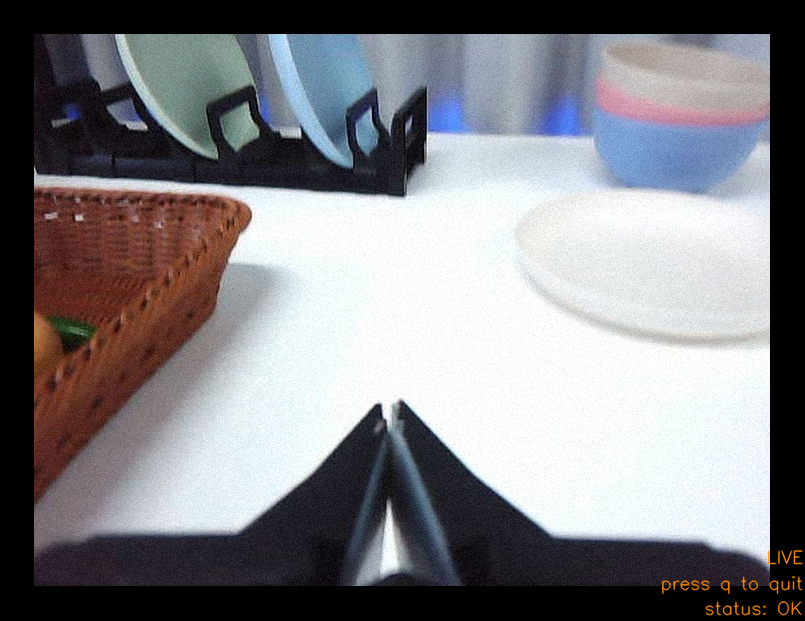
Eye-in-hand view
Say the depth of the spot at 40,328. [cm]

26.9cm

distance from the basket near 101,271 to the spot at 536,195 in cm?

38.1cm

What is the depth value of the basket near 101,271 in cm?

40.8cm

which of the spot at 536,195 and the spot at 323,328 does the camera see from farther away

the spot at 536,195

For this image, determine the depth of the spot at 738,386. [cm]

33.4cm

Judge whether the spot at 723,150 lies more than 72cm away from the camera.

no

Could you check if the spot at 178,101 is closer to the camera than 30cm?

no

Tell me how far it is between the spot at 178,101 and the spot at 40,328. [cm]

38.9cm

